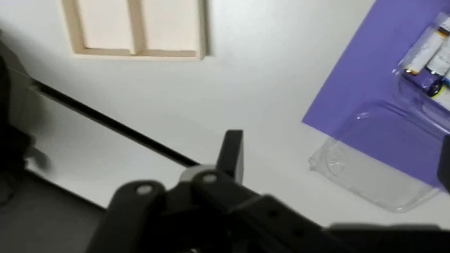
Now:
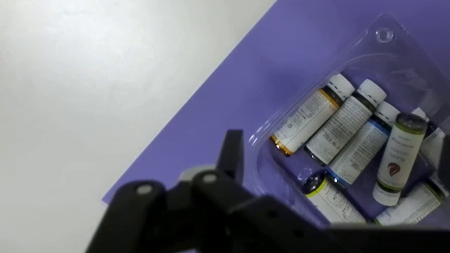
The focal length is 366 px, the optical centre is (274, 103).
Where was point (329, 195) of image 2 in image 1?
[448, 94]
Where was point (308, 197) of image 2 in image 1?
[432, 98]
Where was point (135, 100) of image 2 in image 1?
[309, 61]
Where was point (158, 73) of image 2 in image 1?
[320, 41]
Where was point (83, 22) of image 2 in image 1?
[270, 21]
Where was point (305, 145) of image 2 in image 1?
[426, 66]
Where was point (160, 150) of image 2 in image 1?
[331, 87]
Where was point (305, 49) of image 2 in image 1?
[417, 1]
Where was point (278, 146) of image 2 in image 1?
[407, 71]
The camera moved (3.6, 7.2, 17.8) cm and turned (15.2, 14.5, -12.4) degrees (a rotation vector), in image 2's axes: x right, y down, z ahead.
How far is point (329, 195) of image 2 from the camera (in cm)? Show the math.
Match in image 1: (448, 94)
Lens distortion: small
Corrected for the turn = (448, 94) rotated by (-15.2, -14.5, 12.4) degrees = (337, 216)
Disparity in y = 216 - 195 = 21 px
Pixels from centre = 216 - 103 = 113 px
Depth = (focal length · move down - pixels from centre · move ahead) / disparity = (366 · 7.2 - 113 · 17.8) / 21 = (2635.2 - 2011.4) / 21 = 623.8 / 21 = 29.7 cm
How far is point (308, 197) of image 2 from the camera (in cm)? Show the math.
Match in image 1: (432, 98)
Lens distortion: small
Corrected for the turn = (432, 98) rotated by (-15.2, -14.5, 12.4) degrees = (323, 217)
Disparity in y = 217 - 197 = 20 px
Pixels from centre = 217 - 103 = 114 px
Depth = (focal length · move down - pixels from centre · move ahead) / disparity = (366 · 7.2 - 114 · 17.8) / 20 = (2635.2 - 2029.2) / 20 = 606 / 20 = 30.3 cm
